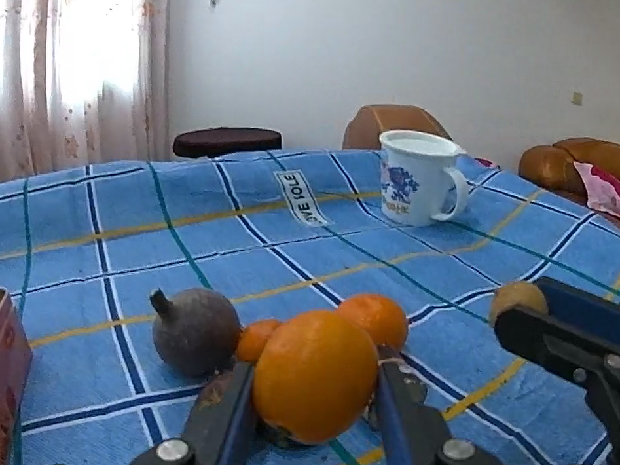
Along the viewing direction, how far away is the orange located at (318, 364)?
10.3 cm.
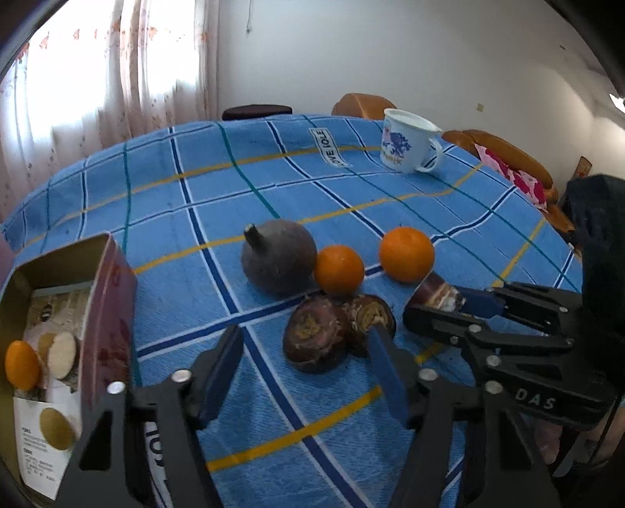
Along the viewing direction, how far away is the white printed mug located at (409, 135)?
30.8 cm.
